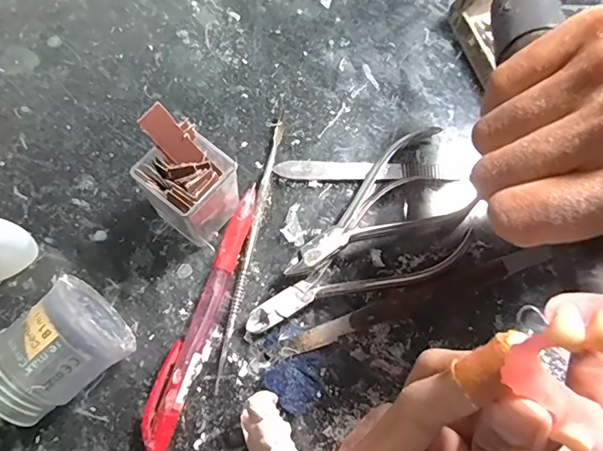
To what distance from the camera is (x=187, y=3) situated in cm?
29.6

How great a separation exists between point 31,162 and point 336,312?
0.186 m

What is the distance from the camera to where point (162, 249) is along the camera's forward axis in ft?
0.797

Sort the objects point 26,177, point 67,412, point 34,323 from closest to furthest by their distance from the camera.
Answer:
point 34,323, point 67,412, point 26,177

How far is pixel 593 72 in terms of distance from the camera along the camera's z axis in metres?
0.141

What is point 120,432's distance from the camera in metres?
0.214

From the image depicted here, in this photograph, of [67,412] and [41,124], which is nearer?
[67,412]

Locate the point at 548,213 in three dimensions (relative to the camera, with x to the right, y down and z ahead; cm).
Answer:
(7.5, -0.4, 14.2)

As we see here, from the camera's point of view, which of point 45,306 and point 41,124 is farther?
point 41,124

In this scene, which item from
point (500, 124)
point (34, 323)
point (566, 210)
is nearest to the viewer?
point (566, 210)

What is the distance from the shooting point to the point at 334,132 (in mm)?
269

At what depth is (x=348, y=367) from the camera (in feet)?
0.743

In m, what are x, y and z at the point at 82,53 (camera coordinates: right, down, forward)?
(-0.133, -0.105, 0.283)

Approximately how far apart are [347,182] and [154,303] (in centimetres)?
12.0

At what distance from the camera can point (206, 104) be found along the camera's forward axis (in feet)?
0.896

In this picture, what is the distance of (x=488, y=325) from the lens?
9.21 inches

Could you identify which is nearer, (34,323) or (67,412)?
(34,323)

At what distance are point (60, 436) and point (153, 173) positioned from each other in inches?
5.04

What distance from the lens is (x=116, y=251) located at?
0.242 meters

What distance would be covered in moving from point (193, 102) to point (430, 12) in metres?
0.164

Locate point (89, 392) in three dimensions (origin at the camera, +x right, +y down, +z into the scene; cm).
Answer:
(-10.0, 7.8, 21.9)

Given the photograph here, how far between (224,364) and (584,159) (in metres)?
0.172
